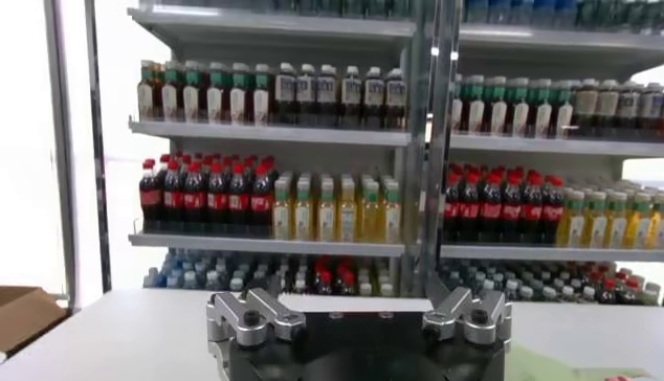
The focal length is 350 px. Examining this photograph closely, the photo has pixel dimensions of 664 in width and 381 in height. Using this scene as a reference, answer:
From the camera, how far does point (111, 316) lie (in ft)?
1.645

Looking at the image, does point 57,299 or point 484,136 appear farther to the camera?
point 57,299

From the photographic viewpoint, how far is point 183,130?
107.4cm

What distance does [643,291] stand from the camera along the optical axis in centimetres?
117.9

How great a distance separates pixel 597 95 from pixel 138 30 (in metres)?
1.870

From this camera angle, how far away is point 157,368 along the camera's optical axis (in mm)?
402

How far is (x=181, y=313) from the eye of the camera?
523mm

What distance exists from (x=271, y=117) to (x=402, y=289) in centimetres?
70.9

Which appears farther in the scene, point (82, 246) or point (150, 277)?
point (82, 246)

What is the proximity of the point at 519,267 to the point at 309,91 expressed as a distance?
107.3 centimetres

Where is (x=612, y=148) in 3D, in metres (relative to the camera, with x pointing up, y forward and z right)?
(0.138, 1.095, 0.909)

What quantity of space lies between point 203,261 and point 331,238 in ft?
1.647

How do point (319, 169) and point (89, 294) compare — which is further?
point (89, 294)

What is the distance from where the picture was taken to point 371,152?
142.5cm

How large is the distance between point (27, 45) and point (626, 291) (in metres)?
2.713

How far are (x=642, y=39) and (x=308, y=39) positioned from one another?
3.614ft

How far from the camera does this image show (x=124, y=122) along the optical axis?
163.6cm

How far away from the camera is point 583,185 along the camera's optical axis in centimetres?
124.9

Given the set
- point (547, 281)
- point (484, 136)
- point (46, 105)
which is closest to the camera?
point (484, 136)

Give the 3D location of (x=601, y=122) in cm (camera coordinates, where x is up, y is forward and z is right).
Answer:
(22.6, 113.3, 90.4)

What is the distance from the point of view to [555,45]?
1117 mm

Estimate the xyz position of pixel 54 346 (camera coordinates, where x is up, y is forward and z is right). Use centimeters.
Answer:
(-19.3, 42.0, -34.1)

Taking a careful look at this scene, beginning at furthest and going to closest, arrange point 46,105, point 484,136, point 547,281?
point 46,105, point 547,281, point 484,136
